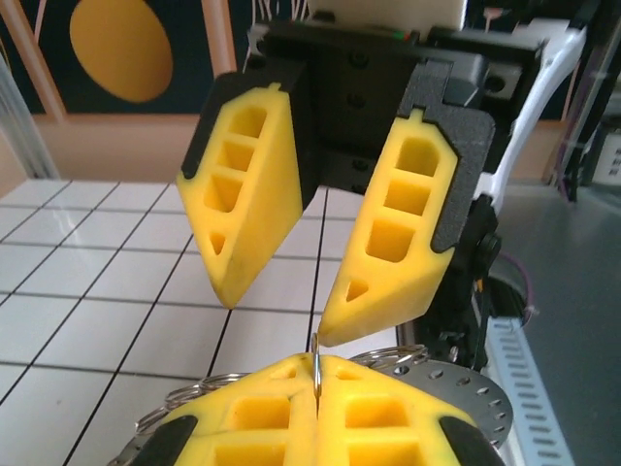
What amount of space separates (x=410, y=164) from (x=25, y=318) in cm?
53.4

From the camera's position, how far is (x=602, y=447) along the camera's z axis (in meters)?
0.334

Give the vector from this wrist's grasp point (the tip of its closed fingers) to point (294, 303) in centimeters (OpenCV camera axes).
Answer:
(-1.9, 5.0, 38.4)

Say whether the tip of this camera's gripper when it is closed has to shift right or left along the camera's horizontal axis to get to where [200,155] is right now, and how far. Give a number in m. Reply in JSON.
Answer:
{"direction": "left", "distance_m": 0.034}

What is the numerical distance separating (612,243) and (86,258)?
0.764 m

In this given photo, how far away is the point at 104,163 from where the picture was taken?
2.583 feet

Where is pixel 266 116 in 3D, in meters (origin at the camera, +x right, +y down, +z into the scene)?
(-0.013, -0.036, 0.115)

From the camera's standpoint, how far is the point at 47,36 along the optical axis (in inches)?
25.76

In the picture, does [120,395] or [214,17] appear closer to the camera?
[120,395]

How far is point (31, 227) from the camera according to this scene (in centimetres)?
62.2

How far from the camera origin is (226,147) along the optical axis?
115 mm

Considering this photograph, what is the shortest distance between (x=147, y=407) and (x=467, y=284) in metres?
0.349

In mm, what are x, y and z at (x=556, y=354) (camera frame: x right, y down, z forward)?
(266, 128, 408)

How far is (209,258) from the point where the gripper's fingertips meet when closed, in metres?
0.041

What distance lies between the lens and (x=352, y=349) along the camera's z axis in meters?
0.419

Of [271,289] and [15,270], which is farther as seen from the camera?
[15,270]

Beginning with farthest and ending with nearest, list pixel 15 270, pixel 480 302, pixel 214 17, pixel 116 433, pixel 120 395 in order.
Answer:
pixel 214 17
pixel 15 270
pixel 480 302
pixel 120 395
pixel 116 433

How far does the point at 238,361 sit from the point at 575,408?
0.335 metres

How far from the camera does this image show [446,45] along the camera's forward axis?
12.0 cm

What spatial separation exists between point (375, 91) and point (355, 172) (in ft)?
0.123

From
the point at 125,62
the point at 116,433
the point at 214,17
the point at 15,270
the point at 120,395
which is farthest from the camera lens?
the point at 125,62

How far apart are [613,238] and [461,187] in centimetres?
61.9

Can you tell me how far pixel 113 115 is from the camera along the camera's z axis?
728 millimetres

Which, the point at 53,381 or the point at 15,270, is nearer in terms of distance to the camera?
the point at 53,381

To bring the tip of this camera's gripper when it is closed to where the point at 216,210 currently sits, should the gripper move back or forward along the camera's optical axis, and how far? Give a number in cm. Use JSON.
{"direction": "forward", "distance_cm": 2.3}

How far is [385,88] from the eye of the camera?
12.5cm

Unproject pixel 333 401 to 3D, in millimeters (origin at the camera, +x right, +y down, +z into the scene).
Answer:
(4, 30, 69)
